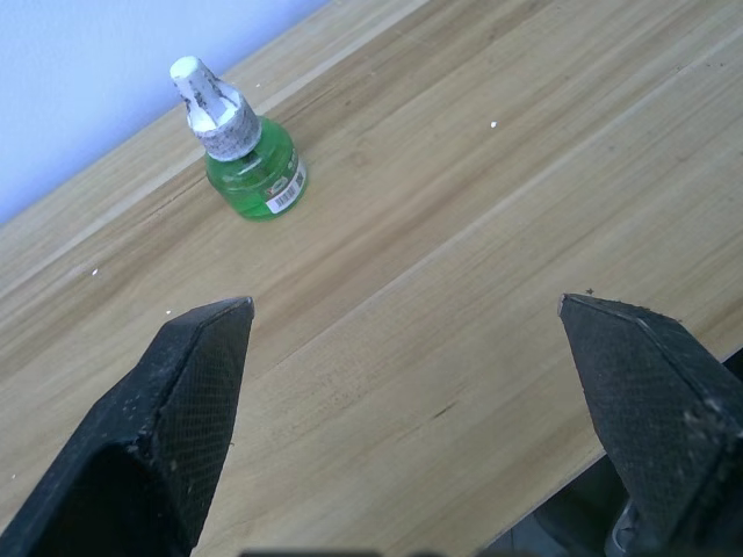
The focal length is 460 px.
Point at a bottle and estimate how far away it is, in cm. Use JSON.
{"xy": [257, 171], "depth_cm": 22.3}
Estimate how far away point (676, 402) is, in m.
0.065
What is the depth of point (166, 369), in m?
0.068
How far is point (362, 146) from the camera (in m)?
0.244
